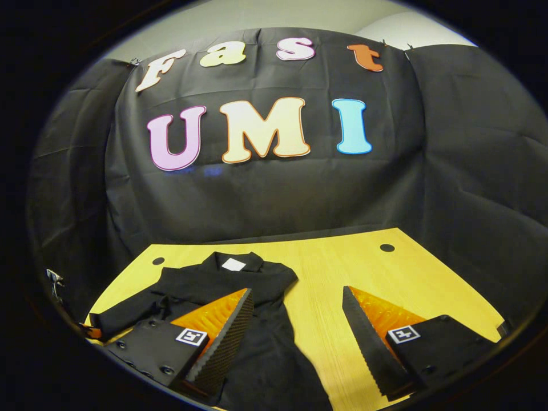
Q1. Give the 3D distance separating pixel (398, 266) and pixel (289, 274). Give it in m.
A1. 0.310 m.

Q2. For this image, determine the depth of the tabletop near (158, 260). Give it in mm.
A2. 558 mm.

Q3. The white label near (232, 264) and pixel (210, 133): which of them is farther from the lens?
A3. Pixel (210, 133).

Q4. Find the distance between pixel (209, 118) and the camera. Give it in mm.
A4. 671 mm.

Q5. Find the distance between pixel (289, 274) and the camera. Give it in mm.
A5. 440 mm.

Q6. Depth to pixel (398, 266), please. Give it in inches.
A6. 16.3 in.

